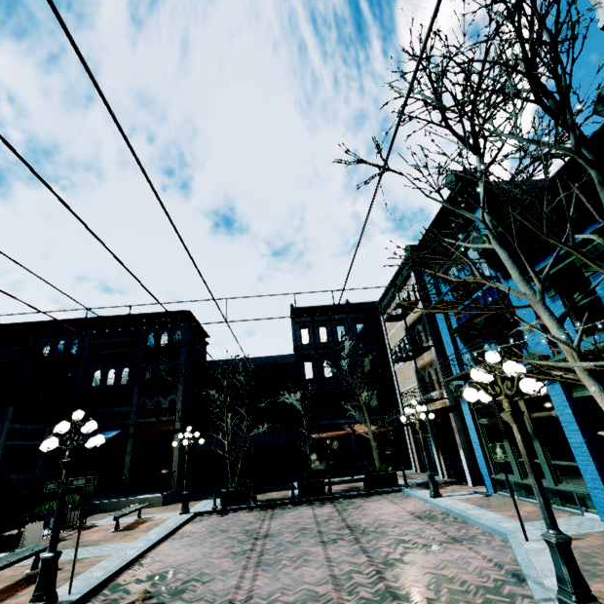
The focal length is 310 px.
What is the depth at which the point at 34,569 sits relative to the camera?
8.37 metres

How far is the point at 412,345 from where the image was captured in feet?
64.0

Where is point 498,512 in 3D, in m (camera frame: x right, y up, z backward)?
(5.93, -6.39, -9.50)

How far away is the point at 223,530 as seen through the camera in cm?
1126

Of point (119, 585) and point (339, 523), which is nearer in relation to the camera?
point (119, 585)

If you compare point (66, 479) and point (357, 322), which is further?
point (357, 322)

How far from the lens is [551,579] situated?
17.4 ft

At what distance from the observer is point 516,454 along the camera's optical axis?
10.9m

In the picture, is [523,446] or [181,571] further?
[181,571]

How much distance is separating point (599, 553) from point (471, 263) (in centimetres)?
630

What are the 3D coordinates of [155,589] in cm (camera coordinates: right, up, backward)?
(-320, -629, -684)

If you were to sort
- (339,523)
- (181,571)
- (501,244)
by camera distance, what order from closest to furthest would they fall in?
(501,244) < (181,571) < (339,523)

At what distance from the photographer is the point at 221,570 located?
7563 millimetres

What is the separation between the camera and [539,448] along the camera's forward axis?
9753mm

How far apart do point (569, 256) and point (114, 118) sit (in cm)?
1027

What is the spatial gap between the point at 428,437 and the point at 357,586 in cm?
1440

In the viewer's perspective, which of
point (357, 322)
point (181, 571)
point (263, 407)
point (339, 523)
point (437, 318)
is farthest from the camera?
point (357, 322)

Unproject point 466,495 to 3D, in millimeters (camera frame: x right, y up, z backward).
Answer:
(6354, -7504, -12164)

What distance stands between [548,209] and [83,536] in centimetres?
1746

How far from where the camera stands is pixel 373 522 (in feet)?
33.8

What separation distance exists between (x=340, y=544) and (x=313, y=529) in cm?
198

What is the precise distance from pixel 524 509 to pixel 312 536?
21.3 ft

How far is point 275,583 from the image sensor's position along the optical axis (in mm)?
6579
